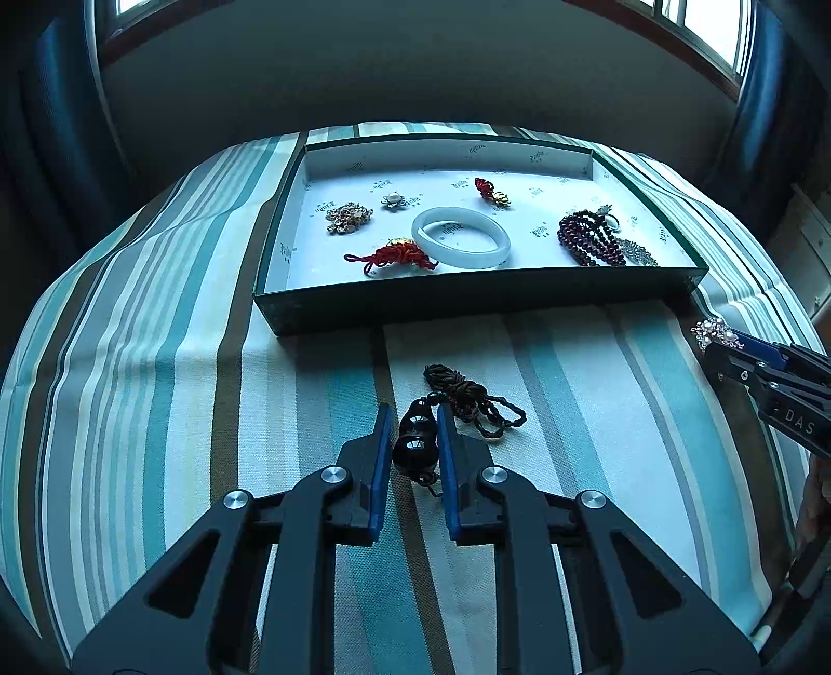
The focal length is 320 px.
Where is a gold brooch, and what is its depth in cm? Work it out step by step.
Position in the image: (349, 217)
Edges: (327, 225), (372, 210)
Span in the image = √((372 − 327)² + (225 − 210)²) = 47 px
Actual span ≈ 3.6 cm
Distance = focal length × actual span ÷ span in the image = 320 × 3.6 ÷ 47 = 24.5 cm
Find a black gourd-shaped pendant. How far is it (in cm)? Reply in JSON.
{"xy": [413, 442], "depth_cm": 10.6}
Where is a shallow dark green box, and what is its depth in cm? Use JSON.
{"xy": [468, 299], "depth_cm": 16.9}
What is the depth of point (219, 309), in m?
0.18
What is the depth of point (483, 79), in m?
0.44
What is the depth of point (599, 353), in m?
0.17
